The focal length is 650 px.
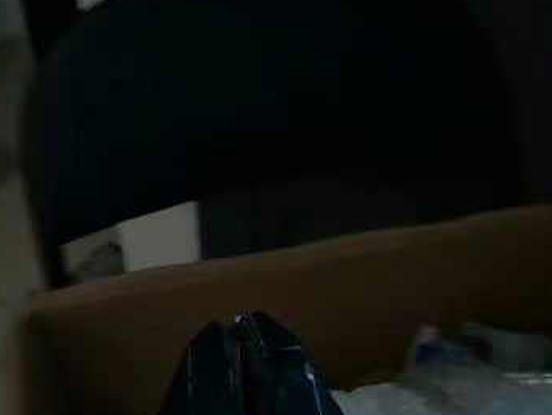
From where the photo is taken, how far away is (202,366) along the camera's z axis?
0.087 meters

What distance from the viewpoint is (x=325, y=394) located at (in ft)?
0.270

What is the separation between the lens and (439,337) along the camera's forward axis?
455mm

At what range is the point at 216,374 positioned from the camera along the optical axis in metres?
0.085

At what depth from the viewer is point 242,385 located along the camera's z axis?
3.27 inches

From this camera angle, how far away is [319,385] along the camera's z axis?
82 mm

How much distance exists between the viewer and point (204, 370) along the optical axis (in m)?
0.086

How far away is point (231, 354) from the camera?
8.9 centimetres
